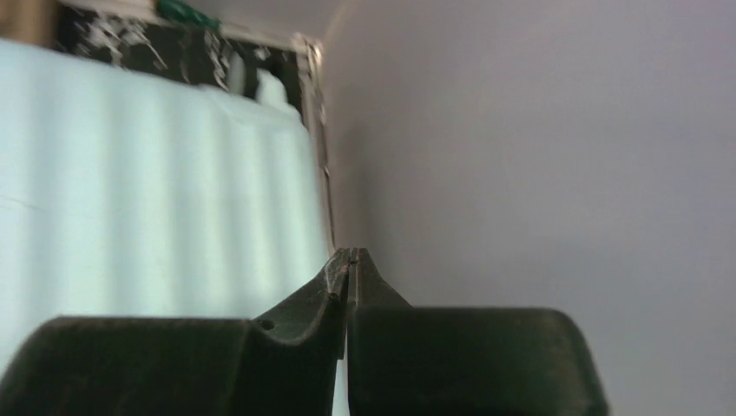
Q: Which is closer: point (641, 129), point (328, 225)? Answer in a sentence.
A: Between point (641, 129) and point (328, 225), the one that comes first in depth is point (641, 129).
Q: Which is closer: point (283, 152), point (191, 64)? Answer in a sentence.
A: Between point (283, 152) and point (191, 64), the one that comes first in depth is point (283, 152).
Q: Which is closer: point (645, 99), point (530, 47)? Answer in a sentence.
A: Between point (645, 99) and point (530, 47), the one that comes first in depth is point (645, 99).
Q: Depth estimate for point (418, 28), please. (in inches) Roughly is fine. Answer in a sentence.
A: Along the camera's viewing axis, point (418, 28) is 16 inches out.
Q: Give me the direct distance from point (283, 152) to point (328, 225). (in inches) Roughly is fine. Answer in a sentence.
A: Taking depth into account, point (283, 152) and point (328, 225) are 12 inches apart.
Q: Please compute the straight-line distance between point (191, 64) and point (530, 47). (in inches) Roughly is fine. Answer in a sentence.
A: Point (191, 64) and point (530, 47) are 17 inches apart.
